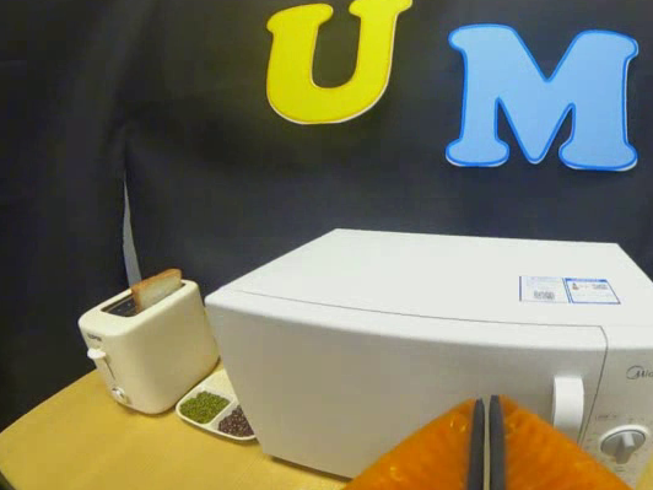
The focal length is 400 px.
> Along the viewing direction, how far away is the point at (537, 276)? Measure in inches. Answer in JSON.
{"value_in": 12.8}
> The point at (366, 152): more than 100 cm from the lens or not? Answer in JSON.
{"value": false}
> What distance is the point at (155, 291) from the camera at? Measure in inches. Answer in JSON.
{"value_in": 22.6}
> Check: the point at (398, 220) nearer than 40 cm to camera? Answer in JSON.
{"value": false}
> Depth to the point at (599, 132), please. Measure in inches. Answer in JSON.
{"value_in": 20.4}
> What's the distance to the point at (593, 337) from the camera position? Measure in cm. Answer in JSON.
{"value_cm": 21.2}
